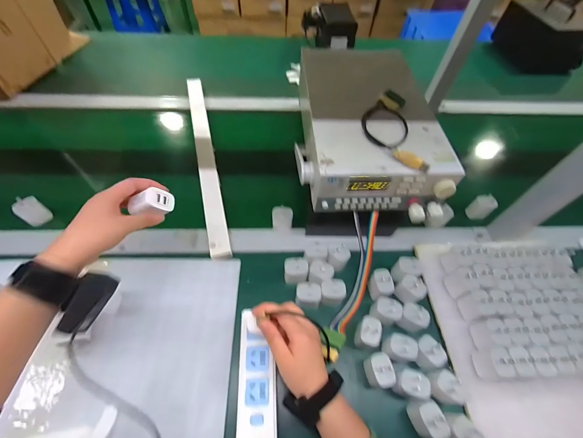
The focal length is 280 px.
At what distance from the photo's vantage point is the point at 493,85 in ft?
3.658

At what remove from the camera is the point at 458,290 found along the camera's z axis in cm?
48.2

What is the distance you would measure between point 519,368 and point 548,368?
0.123ft

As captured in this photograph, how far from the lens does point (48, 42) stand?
818mm

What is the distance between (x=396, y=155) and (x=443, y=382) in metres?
0.329

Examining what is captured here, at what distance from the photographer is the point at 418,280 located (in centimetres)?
46.0

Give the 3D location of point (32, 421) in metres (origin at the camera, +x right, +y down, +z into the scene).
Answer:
(-0.354, 0.277, 0.378)

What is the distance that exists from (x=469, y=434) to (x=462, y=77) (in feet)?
4.440

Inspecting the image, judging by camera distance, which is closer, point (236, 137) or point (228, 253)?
point (228, 253)

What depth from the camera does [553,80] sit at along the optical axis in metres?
0.959

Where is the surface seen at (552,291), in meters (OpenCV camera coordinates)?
(0.428, 0.119, 0.452)

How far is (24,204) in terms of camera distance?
1.748 feet

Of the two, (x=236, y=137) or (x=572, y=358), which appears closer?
(x=572, y=358)

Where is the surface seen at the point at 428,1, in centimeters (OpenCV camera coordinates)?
(83.4, -131.9, 168.0)

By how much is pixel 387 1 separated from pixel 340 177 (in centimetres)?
203.1

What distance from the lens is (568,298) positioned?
0.441m

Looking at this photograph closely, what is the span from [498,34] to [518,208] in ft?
3.051

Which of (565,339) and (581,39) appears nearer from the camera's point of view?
(565,339)

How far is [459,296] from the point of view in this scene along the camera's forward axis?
1.573 feet

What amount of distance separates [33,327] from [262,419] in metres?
0.293

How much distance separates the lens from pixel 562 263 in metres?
0.485

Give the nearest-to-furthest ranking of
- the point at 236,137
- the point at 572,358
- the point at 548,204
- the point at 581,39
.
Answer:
the point at 572,358 < the point at 548,204 < the point at 236,137 < the point at 581,39

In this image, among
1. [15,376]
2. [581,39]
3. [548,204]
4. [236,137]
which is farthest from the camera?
[581,39]
